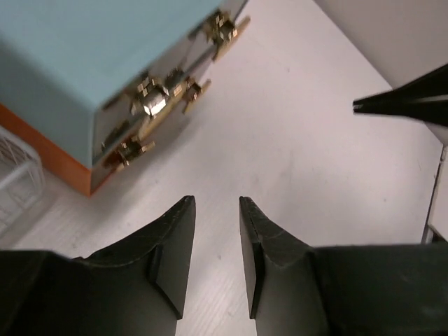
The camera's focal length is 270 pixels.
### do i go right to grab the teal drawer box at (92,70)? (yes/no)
No.

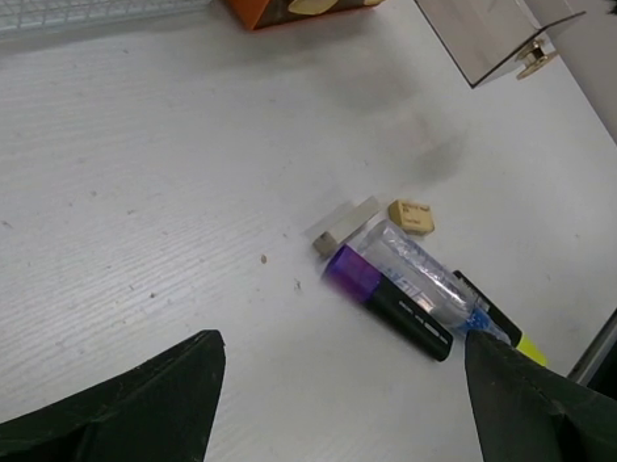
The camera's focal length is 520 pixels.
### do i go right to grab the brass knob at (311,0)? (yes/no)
No.

